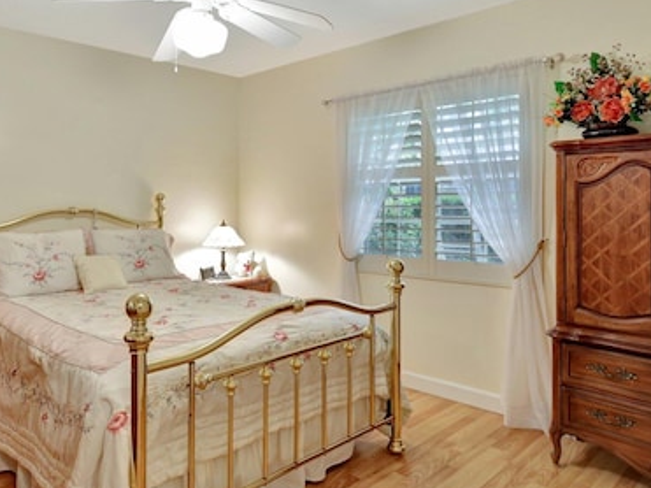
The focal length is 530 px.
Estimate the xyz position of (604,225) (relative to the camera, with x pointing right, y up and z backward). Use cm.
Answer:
(131, 10, -277)

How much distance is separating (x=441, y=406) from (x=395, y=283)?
1.23m

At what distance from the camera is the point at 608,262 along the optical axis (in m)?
2.77

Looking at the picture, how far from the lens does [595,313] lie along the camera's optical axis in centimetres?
281

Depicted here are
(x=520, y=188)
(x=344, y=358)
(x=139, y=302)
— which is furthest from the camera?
(x=520, y=188)

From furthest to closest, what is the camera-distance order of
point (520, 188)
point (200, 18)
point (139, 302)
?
point (520, 188)
point (200, 18)
point (139, 302)

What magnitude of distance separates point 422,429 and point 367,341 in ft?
2.83

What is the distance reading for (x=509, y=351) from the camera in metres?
3.45

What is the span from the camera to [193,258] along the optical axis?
15.0 feet

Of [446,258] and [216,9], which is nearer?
[216,9]

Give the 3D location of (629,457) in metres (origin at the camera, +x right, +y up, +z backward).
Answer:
(1.34, -0.95, -2.70)

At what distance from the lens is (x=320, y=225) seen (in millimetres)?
4425

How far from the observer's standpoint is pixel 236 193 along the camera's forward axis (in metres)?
4.96

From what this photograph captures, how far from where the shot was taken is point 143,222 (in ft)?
13.6

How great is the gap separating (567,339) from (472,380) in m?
0.99

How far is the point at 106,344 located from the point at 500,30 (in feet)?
9.69

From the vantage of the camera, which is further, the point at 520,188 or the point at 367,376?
the point at 520,188

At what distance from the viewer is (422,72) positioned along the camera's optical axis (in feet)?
12.4

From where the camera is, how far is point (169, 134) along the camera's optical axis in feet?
14.2

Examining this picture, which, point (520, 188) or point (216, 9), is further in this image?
point (520, 188)

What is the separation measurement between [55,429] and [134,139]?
2673mm

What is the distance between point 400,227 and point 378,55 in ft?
4.22

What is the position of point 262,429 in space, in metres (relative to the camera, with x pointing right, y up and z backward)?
(-0.27, -0.76, -2.24)
